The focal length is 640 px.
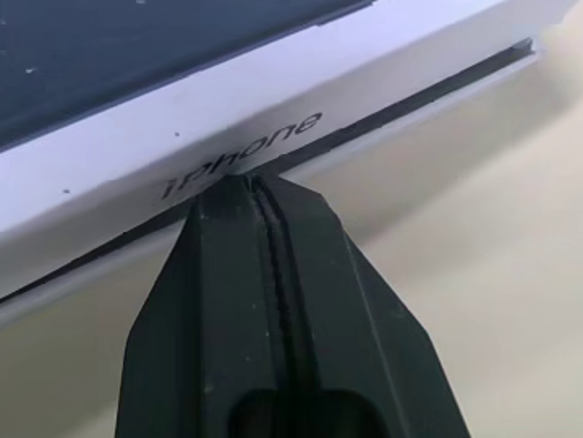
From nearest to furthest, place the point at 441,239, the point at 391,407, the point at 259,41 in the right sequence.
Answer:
the point at 391,407 → the point at 259,41 → the point at 441,239

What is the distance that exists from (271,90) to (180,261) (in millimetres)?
27

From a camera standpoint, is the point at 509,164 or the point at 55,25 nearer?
the point at 55,25

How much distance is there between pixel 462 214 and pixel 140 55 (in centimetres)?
8.8

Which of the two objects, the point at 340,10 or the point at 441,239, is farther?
the point at 441,239

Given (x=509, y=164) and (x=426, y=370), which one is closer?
(x=426, y=370)

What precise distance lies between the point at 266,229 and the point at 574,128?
113 mm

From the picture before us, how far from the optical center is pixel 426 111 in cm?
12.7

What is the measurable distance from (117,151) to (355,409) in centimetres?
3.9

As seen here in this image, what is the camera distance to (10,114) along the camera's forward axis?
0.235ft

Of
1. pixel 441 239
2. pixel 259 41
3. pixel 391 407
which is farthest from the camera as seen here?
pixel 441 239

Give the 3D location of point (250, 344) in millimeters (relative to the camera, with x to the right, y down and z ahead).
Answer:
(-4, 12, 64)

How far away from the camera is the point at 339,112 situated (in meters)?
0.101

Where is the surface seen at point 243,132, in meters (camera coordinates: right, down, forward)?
(-0.006, -0.012, 0.085)

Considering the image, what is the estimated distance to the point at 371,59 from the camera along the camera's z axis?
0.302ft

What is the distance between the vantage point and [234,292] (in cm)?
6.8

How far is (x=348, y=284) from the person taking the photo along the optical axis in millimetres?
71

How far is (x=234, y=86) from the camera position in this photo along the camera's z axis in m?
0.083

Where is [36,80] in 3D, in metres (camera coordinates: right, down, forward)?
(-0.031, -0.017, 0.074)

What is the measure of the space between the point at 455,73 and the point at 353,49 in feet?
0.125

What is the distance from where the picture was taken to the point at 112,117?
7.6cm

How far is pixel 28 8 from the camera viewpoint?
0.077m
